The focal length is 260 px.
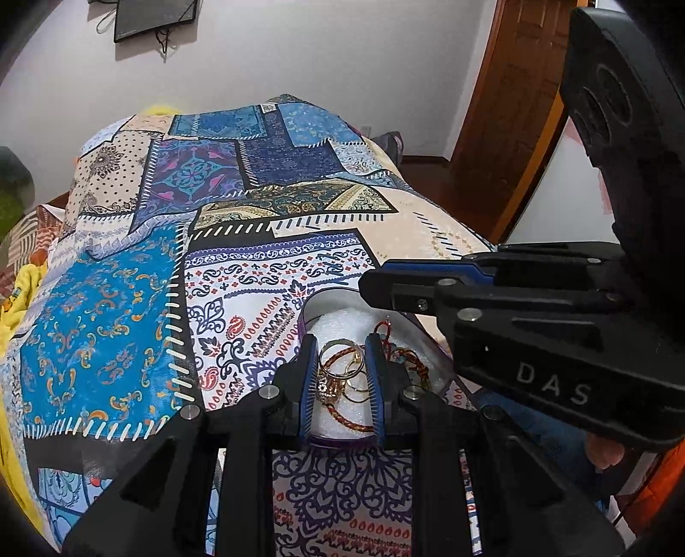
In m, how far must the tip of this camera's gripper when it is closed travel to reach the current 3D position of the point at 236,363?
0.074

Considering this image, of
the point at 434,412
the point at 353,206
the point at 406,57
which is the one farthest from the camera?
the point at 406,57

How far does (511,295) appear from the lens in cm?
6.8

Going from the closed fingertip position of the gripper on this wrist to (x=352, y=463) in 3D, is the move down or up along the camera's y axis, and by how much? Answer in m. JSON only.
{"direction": "down", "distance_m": 0.069}

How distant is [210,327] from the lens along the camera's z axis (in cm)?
16.8

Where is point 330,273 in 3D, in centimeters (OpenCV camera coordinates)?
(-1.1, -0.2, 22.5)

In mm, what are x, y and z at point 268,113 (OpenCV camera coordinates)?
(-205, -443, 599)

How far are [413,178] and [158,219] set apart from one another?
70.70 inches

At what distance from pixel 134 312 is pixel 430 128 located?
7.075 feet

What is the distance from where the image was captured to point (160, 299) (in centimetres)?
17.5

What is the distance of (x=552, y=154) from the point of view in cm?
75.7

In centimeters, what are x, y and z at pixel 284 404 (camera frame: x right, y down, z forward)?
(-1.9, 4.1, 7.6)

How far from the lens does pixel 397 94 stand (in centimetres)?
141.9

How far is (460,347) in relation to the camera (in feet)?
0.200

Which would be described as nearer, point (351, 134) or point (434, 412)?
point (434, 412)

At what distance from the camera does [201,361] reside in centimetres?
15.1

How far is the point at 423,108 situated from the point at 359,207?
179.9 centimetres

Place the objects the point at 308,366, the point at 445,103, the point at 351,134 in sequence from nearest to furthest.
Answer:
1. the point at 308,366
2. the point at 351,134
3. the point at 445,103

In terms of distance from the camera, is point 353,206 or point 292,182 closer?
point 353,206

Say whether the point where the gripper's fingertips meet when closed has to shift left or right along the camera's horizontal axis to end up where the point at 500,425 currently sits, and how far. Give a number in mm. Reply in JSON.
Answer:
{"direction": "right", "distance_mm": 46}

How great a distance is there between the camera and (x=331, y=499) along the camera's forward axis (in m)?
0.101

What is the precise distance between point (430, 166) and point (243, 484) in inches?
90.96

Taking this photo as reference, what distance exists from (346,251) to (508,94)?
1.935 m

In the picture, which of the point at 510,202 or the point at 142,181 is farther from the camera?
the point at 510,202

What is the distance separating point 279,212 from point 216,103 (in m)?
1.236

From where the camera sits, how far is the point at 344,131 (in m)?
0.630

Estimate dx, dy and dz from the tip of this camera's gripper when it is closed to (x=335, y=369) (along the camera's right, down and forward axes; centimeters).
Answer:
(-0.4, 1.7, 0.9)
